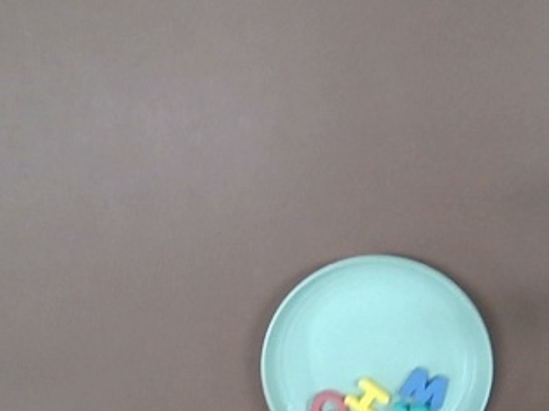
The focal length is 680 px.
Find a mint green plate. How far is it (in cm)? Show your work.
Pixel: (376, 319)
Opposite edges: (261, 367), (492, 367)
Apparent span = 492 - 261 = 231 px
Physical span: about 20.0 cm
Distance from the camera = focal length * physical span / apparent span = 680 * 20.0 / 231 = 58.9 cm
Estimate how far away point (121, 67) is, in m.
0.571
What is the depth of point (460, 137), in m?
0.570
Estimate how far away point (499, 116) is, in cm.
56.6
